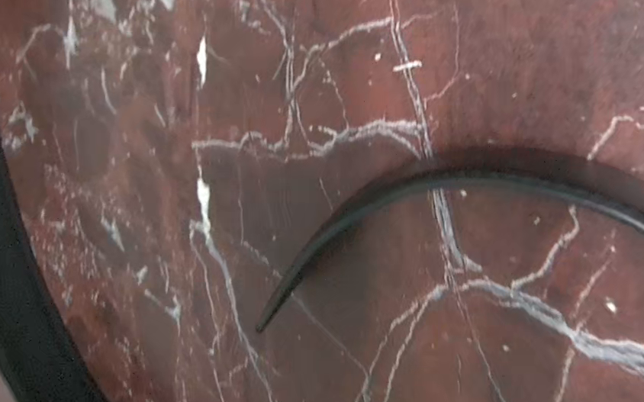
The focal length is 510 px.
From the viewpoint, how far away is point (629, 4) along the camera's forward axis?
12.5 centimetres

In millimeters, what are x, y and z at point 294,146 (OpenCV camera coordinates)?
(-9, -19, 185)

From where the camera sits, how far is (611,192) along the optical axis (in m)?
0.132

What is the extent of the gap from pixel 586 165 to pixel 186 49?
14.4 cm

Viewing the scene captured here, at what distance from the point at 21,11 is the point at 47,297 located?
0.132 meters

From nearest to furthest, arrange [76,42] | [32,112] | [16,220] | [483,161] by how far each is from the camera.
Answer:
[483,161]
[76,42]
[32,112]
[16,220]

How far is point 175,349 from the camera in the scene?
9.66 inches

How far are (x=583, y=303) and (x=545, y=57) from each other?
0.233 ft

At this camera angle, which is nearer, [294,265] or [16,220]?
[294,265]

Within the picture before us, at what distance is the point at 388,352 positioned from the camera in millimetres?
192

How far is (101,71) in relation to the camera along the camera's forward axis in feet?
0.713

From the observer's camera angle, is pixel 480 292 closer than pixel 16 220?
Yes

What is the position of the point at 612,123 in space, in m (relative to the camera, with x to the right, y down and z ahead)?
(0.081, -0.020, 0.135)

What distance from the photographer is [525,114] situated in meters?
0.145

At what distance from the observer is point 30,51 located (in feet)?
0.764

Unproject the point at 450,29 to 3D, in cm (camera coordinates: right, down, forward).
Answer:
(3.9, -4.8, 14.8)

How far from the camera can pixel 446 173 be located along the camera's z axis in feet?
0.500

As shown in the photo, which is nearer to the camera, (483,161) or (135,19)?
(483,161)

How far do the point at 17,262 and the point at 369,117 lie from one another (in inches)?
7.90

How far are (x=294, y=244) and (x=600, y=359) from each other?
11.0 centimetres

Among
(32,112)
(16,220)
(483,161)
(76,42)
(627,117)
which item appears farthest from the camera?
(16,220)

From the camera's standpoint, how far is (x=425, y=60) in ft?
0.505

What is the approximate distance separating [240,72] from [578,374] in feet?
0.488
